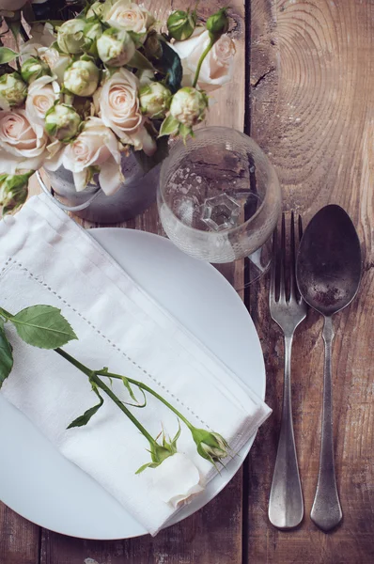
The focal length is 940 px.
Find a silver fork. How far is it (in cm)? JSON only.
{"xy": [286, 321], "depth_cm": 62.6}
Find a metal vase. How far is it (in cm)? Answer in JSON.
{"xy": [104, 203], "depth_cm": 59.9}
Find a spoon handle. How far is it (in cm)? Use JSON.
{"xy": [327, 471], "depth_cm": 61.0}
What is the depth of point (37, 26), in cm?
49.2
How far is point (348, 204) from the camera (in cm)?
64.4
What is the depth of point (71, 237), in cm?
60.3
